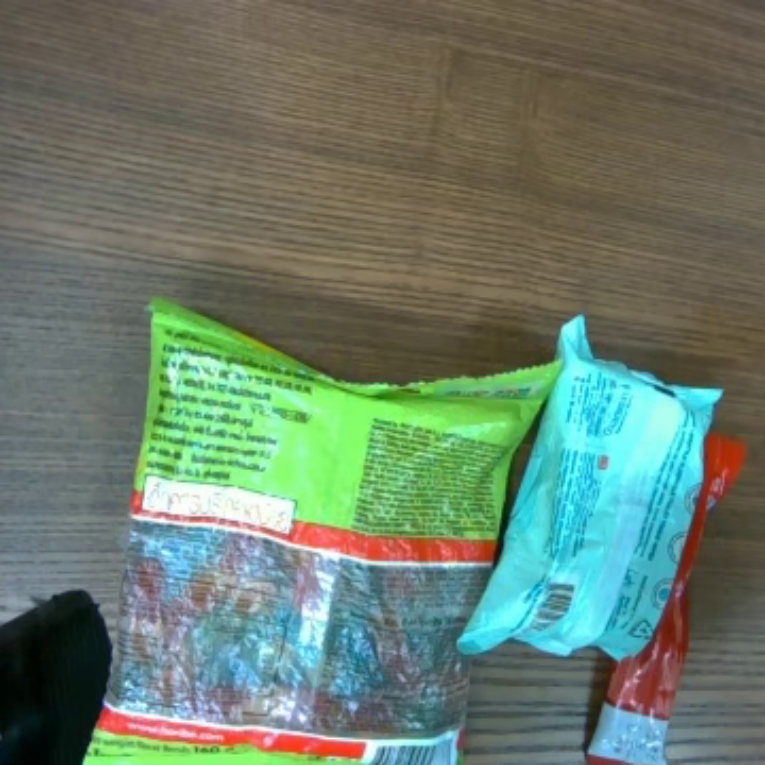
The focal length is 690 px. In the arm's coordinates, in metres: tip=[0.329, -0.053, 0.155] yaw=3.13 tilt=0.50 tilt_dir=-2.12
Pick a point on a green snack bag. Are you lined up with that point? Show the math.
Green snack bag: at (317, 500)
Where the gripper would land: (341, 470)
Gap right in the picture ≈ -0.008 m
Gap up in the picture ≈ -0.010 m
Picture right, in the arm's axes = (cos(yaw), sin(yaw)) = (cos(3.13), sin(3.13)) = (-1.000, 0.012)
Picture up, in the arm's axes = (-sin(yaw), cos(yaw)) = (-0.012, -1.000)
Move = gap right * picture right + gap up * picture up = -0.008 * (-1.000, 0.012) + (-0.010) * (-0.012, -1.000) = (0.008, 0.010) m
New position = tip + move = (0.329, -0.053) + (0.008, 0.010) = (0.337, -0.043) m
Length of the move = sqrt(0.008^2 + 0.010^2) = 0.013 m
Lined up (within 0.02 m)? 0.013 < 0.02, so yes
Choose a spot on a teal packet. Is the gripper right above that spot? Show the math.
Teal packet: at (576, 593)
Where the gripper would land: (341, 470)
Gap right in the picture ≈ 0.084 m
Gap up in the picture ≈ -0.046 m
Picture right, in the arm's axes = (cos(yaw), sin(yaw)) = (cos(3.13), sin(3.13)) = (-1.000, 0.012)
Picture up, in the arm's axes = (-sin(yaw), cos(yaw)) = (-0.012, -1.000)
Move = gap right * picture right + gap up * picture up = 0.084 * (-1.000, 0.012) + (-0.046) * (-0.012, -1.000) = (-0.083, 0.047) m
New position = tip + move = (0.329, -0.053) + (-0.083, 0.047) = (0.246, -0.006) m
Length of the move = sqrt((-0.083)^2 + 0.047^2) = 0.095 m
Lined up (within 0.02 m)? 0.095 >= 0.02, so no
